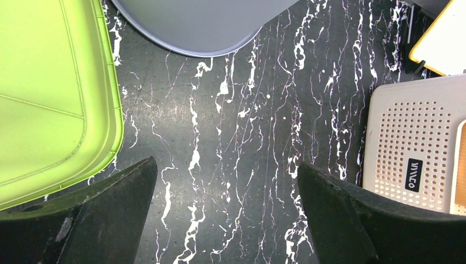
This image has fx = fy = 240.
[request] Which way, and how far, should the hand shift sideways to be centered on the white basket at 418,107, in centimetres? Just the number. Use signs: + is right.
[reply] +33.7
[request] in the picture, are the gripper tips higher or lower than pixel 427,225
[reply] higher
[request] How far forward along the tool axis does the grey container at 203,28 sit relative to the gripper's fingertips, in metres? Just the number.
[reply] 0.168
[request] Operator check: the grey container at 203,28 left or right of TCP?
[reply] left
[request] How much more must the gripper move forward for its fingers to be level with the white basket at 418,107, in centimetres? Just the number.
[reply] 22.5
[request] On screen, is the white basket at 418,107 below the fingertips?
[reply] no
